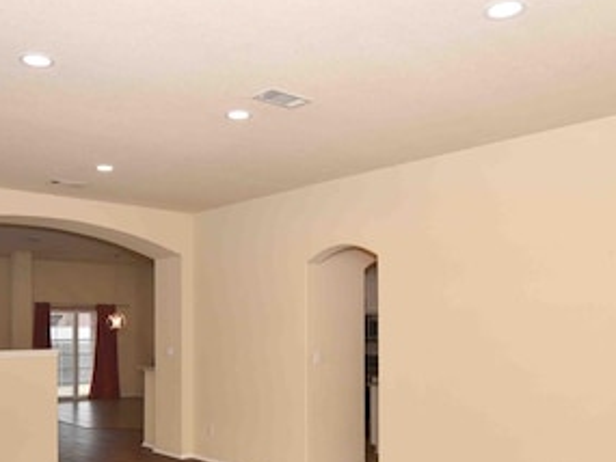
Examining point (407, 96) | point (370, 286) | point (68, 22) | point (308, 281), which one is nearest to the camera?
point (68, 22)

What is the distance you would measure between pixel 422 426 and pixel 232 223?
9.77ft

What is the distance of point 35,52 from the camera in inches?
120

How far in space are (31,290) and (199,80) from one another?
9736mm

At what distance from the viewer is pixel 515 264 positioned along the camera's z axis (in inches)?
190

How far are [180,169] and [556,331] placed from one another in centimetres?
299

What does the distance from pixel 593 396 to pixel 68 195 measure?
477 centimetres

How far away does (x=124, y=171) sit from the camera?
5448 mm

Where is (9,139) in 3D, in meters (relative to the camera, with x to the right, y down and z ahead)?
(-1.98, -0.61, 4.42)

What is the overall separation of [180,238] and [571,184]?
4215 millimetres

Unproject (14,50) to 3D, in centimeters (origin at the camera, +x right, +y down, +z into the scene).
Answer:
(-131, -80, 301)

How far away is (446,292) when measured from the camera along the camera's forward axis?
518 cm

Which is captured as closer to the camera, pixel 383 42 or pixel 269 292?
pixel 383 42

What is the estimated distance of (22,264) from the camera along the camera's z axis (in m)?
11.8

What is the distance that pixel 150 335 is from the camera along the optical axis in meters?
13.9

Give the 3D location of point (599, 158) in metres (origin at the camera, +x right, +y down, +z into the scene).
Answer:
(1.77, -0.42, 4.49)

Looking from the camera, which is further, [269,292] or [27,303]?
[27,303]

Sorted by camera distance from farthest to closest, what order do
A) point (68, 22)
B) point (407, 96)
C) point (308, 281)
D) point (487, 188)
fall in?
1. point (308, 281)
2. point (487, 188)
3. point (407, 96)
4. point (68, 22)

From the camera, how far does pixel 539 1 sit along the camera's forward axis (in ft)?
9.27

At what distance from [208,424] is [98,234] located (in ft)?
7.76

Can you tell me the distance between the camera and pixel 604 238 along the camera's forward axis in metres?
4.43

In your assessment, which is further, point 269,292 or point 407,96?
point 269,292

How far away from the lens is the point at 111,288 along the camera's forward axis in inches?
532
